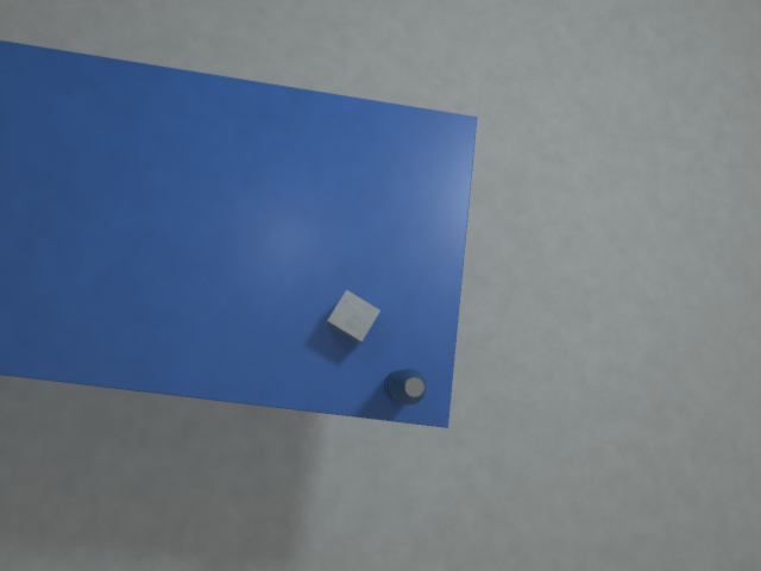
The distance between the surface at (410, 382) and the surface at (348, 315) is 19.4 centimetres.
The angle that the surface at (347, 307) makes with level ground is 0°.
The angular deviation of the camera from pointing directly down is 11°.
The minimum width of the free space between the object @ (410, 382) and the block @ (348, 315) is 8.1 centimetres.
